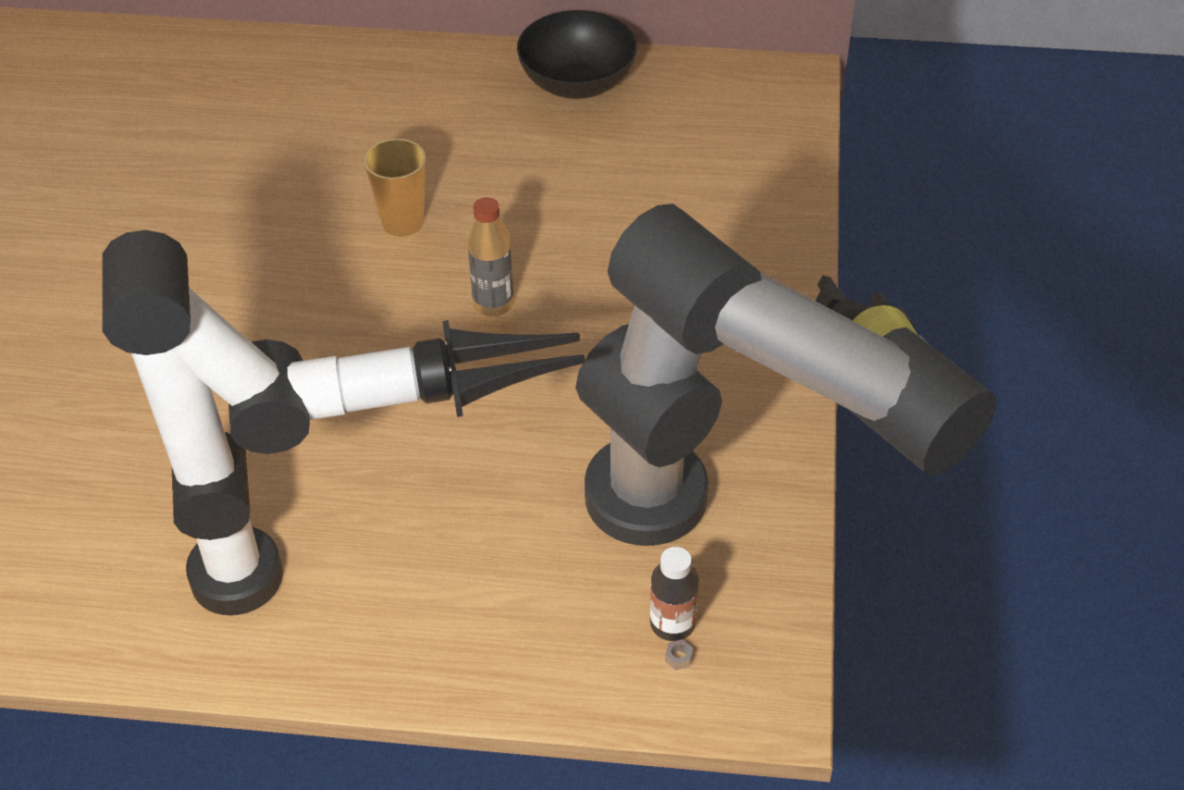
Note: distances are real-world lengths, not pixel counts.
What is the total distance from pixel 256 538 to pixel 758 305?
1.942 feet

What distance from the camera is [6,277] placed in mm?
2086

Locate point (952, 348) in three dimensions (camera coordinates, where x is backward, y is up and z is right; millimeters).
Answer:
(-2861, 80, 617)

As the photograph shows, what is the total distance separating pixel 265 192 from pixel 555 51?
46.8cm

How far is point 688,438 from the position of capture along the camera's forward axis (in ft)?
5.604

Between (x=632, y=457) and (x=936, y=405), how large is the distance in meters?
0.322

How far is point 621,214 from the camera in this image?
2.154m

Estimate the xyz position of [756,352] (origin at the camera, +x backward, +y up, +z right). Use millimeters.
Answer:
(-1624, 41, 160)

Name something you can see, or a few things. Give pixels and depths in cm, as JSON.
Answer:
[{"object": "cup", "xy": [398, 184], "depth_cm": 205.1}, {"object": "bottle", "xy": [673, 596], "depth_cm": 166.5}]

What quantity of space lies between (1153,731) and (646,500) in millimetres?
1008

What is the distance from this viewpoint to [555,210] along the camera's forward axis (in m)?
2.160

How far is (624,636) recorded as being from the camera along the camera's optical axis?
1.728 m

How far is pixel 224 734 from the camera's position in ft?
7.803

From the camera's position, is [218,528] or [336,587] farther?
[336,587]

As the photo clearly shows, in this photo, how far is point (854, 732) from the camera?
7.780 ft

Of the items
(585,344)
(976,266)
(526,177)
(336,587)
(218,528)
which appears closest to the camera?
(218,528)

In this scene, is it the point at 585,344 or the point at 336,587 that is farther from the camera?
the point at 585,344

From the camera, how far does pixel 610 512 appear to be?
1.791m
